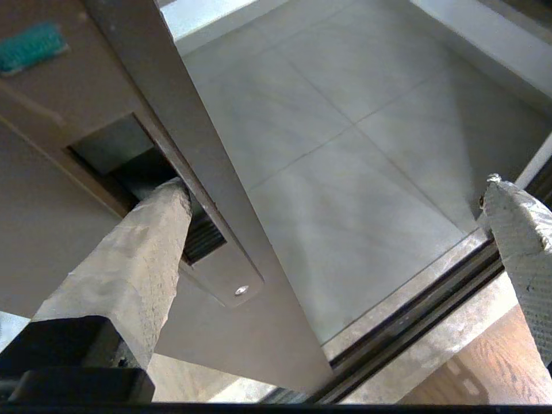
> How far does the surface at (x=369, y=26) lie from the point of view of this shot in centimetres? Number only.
154
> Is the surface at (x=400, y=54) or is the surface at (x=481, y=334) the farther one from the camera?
surface at (x=400, y=54)
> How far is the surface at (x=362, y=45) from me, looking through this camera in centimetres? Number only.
151
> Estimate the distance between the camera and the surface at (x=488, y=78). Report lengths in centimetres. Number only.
138
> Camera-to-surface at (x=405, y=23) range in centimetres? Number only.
152
